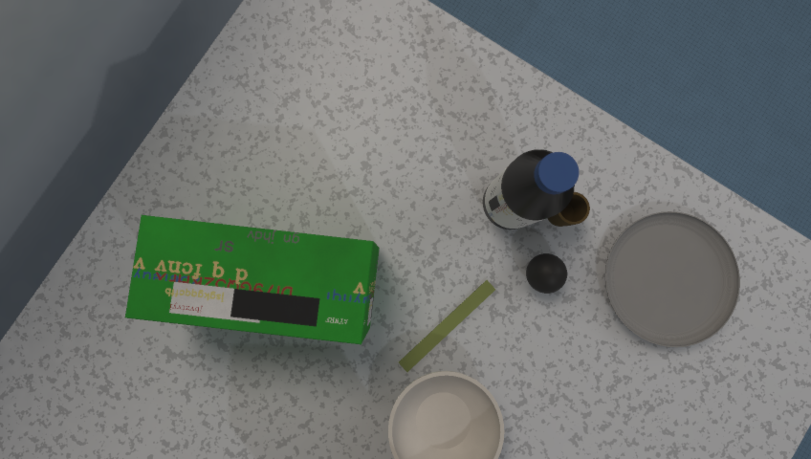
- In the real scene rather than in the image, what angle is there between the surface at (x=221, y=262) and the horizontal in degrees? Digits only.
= 0
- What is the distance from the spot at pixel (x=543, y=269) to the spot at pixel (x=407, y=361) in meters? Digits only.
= 0.17
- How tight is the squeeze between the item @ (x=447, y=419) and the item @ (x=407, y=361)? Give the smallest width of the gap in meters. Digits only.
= 0.02
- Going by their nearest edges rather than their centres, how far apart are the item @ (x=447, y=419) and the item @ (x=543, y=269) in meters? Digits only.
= 0.11
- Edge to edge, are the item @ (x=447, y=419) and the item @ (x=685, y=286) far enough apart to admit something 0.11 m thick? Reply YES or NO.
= YES
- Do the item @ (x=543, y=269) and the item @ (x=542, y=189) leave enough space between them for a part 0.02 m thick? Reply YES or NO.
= YES
